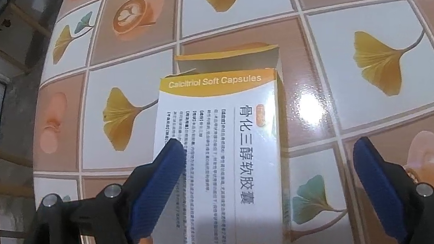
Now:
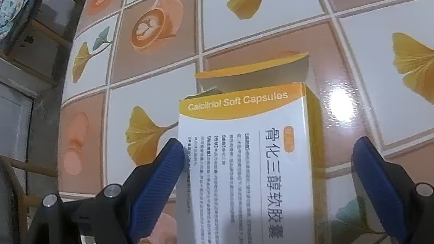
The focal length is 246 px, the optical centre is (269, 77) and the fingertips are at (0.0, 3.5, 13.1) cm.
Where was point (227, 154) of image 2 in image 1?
[204, 127]
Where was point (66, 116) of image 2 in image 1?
[44, 96]
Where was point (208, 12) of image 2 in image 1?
[187, 3]
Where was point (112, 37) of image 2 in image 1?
[94, 22]
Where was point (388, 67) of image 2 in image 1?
[349, 62]
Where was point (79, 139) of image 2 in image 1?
[57, 118]
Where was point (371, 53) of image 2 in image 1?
[334, 48]
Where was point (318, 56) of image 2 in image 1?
[286, 48]
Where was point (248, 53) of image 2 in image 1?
[221, 42]
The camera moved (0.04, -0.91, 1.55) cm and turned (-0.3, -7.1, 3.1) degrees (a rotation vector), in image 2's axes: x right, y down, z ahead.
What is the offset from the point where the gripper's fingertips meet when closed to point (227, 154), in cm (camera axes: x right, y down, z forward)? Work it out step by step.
In image 1: (204, 127)
Lens distortion: small
With the camera's turn undone = (204, 127) rotated by (0.3, 7.1, -3.1) degrees = (238, 127)
Disparity in y = 127 - 154 = -27 px
Pixels from centre = 127 - 77 = 50 px
Depth = (focal length * move down - pixels from centre * move ahead) / disparity = (246 * (-0.91) - 50 * 1.55) / (-27) = (-223.86 - 77.5) / (-27) = -301.36 / (-27) = 11.2 cm
Right of the camera ~ -2.0 cm
Down from the camera ~ 3.7 cm
Offset = (right, down, depth) - fingertips = (-2.0, 3.7, 11.2) - (0.0, 3.5, 13.1) = (-2.0, 0.2, -1.9) cm
Is that point where the fingertips would close? yes
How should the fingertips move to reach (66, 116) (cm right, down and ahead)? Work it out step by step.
In image 1: (44, 96)
Lens distortion: too large to triangulate
Depth by eye ~ 18.8 cm
Right of the camera ~ -21.2 cm
Down from the camera ~ 4.1 cm
Offset = (right, down, depth) - fingertips = (-21.2, 4.1, 18.8) - (0.0, 3.5, 13.1) = (-21.2, 0.6, 5.7) cm
Is that point where the fingertips would close? no
